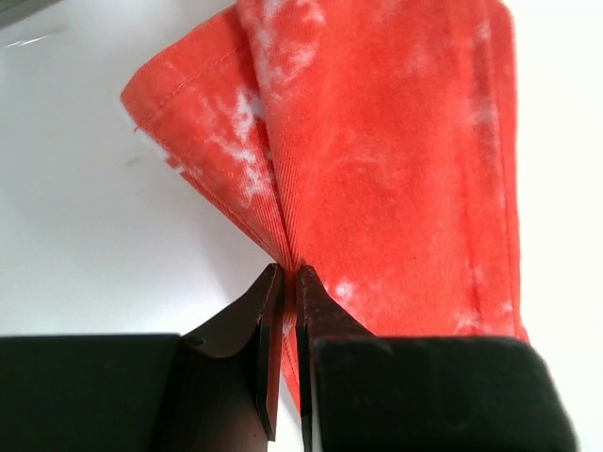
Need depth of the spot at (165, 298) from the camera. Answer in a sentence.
The spot at (165, 298) has a depth from the camera of 201 millimetres.
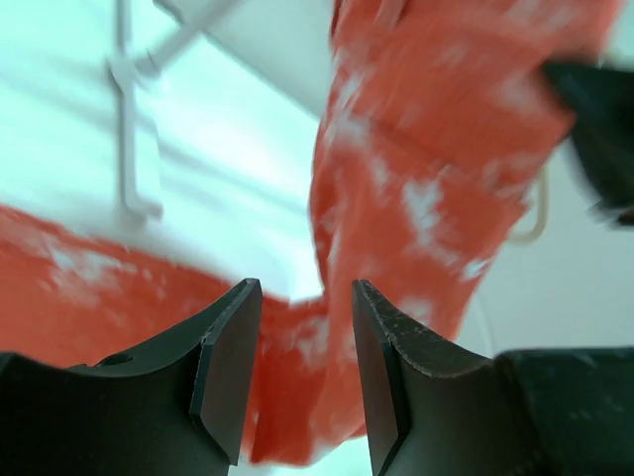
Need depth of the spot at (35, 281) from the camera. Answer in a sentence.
The spot at (35, 281) has a depth from the camera of 289 millimetres.
